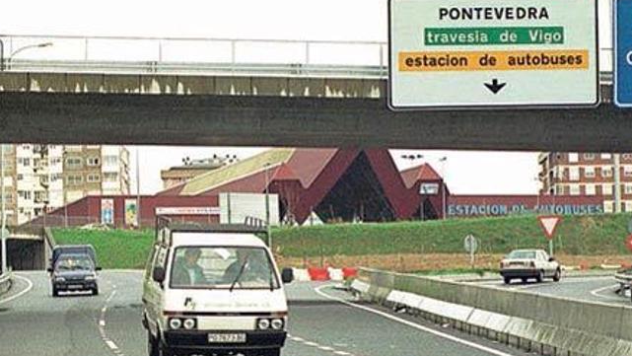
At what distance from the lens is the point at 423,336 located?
3002cm

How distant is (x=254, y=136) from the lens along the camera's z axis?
46.4 m

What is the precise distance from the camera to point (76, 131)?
45.7m

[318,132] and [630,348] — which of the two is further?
[318,132]

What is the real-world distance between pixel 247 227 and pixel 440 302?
24.9ft

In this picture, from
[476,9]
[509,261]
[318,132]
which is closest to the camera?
[476,9]

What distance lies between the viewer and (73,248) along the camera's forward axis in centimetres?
6358

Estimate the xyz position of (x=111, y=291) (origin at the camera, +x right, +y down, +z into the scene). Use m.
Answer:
(-7.66, 4.26, 62.47)

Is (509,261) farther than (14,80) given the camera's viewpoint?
Yes

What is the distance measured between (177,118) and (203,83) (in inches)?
89.9

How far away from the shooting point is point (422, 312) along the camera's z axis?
3745 cm

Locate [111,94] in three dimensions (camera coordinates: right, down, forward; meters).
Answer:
(-5.32, -2.18, 43.35)

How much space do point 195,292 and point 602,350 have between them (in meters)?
5.30

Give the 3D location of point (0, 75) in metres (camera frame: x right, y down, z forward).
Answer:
(-8.02, -2.61, 42.33)

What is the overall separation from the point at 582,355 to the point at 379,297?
81.4 ft

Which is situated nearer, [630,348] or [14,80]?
[630,348]

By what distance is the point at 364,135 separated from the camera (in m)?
46.3

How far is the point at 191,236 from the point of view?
75.2 ft

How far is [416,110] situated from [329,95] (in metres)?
2.86

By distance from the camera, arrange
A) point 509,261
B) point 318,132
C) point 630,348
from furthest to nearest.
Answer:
point 509,261, point 318,132, point 630,348

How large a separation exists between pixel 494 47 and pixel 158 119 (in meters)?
10.4

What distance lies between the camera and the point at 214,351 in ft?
70.4

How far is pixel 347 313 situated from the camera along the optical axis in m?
41.0
